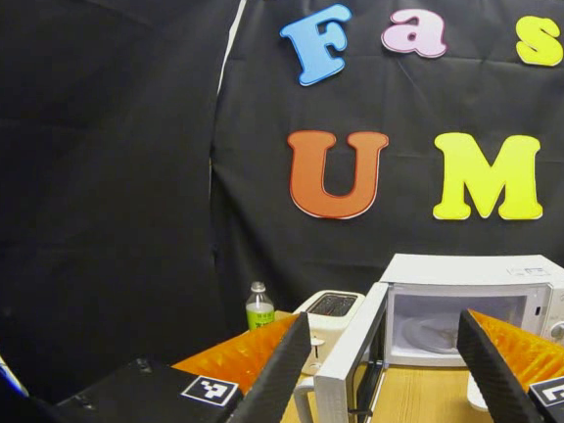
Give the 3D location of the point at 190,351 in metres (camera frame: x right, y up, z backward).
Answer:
(-0.351, -0.524, -0.941)

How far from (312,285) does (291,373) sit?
83.8 centimetres

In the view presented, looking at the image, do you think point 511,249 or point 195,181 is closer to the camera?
point 511,249

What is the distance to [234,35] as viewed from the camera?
1.002 metres

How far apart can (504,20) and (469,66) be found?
281mm

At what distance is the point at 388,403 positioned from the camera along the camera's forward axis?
0.442 meters

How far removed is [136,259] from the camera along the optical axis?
0.835 meters

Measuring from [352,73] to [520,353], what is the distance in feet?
3.292

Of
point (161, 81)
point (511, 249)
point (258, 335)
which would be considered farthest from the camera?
point (161, 81)

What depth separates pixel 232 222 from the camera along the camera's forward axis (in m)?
1.021

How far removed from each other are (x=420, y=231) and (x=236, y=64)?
88.7cm

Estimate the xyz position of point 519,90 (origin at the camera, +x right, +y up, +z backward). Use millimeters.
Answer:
(703, 424, -684)

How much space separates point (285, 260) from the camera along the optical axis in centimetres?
96.0

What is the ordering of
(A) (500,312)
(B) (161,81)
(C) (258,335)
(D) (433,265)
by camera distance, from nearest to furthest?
(C) (258,335), (A) (500,312), (D) (433,265), (B) (161,81)

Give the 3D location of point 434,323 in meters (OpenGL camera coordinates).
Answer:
(0.304, -0.287, -0.581)

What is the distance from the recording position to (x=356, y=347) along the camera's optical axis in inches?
12.42

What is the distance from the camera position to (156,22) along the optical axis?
0.757m

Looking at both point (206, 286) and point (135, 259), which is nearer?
point (135, 259)

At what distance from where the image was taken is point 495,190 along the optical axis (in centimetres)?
73.9

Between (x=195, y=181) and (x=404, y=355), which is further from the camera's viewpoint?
(x=195, y=181)

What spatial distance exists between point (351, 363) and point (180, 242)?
752 millimetres

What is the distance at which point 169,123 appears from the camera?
87.6 centimetres

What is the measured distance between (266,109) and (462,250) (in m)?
0.792
